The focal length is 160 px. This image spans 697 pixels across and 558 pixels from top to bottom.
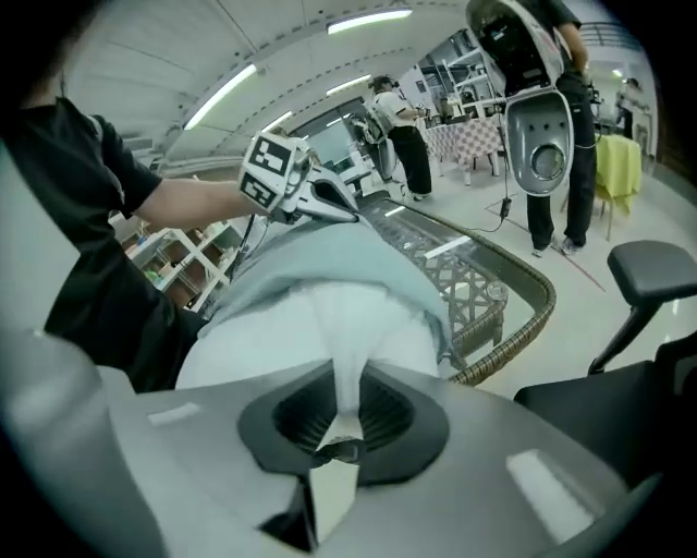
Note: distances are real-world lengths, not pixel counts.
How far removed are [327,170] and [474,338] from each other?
0.331 meters

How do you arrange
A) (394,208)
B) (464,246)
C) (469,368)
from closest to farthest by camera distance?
1. (469,368)
2. (464,246)
3. (394,208)

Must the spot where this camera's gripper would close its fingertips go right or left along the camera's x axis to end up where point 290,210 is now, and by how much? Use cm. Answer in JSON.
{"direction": "left", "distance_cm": 7.8}

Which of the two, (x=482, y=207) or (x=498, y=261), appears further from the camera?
(x=482, y=207)

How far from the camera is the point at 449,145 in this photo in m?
1.505

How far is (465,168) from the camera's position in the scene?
1.517 metres

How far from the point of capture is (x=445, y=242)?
12.03 inches

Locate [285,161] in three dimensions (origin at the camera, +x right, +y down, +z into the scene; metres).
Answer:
(-0.085, -0.160, 0.189)

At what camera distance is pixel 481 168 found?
1.792 metres

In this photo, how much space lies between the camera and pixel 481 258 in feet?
0.775

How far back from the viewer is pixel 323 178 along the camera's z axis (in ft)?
0.794

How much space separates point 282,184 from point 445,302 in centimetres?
28.5

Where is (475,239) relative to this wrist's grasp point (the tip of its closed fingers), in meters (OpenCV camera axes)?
(0.249, -0.129, 0.155)

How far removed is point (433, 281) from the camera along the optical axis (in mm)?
261

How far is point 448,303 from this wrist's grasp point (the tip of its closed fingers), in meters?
0.196

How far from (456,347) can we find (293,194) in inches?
12.03

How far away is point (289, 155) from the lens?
0.624 feet

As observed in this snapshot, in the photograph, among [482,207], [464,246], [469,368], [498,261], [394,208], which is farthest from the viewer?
[482,207]

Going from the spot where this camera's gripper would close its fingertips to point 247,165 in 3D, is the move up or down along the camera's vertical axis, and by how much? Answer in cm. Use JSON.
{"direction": "up", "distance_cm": 19.2}

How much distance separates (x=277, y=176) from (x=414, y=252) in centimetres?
29.1

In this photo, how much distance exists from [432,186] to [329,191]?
2507mm

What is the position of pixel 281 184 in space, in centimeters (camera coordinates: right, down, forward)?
(-8.7, -12.3, 18.8)

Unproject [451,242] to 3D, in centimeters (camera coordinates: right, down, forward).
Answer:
(21.0, -7.4, 29.8)

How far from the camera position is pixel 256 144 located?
159mm

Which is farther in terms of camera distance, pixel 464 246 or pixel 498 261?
pixel 464 246

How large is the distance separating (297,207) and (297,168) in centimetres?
5.9

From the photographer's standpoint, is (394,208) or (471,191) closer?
(394,208)
